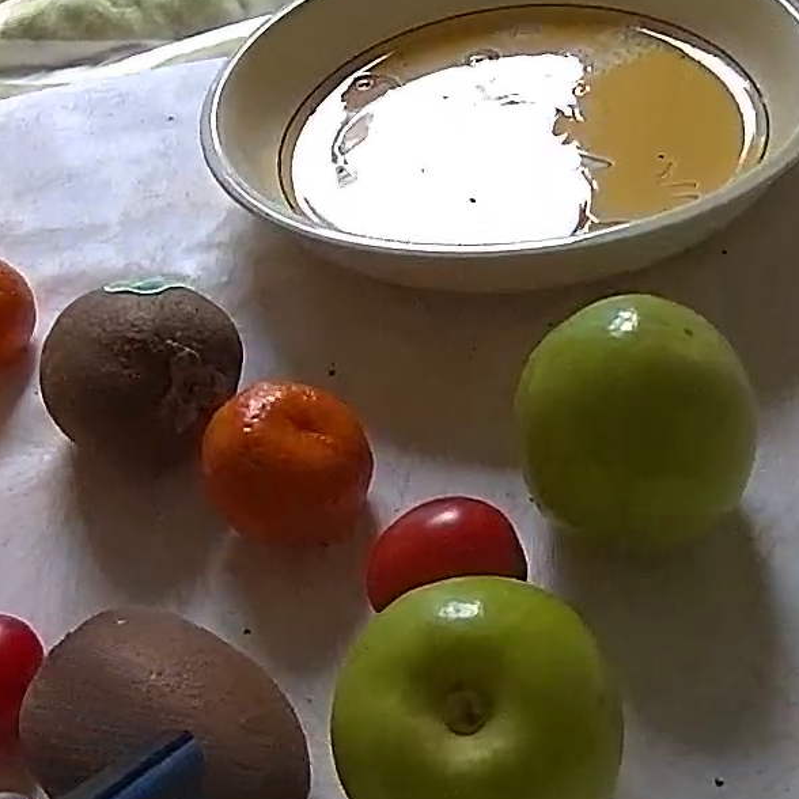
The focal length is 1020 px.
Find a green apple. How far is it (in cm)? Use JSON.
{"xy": [472, 700], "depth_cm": 17.0}
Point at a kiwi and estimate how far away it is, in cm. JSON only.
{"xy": [132, 676], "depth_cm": 18.6}
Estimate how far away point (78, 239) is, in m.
0.328
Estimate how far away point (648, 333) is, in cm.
20.3
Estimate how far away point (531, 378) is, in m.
0.218
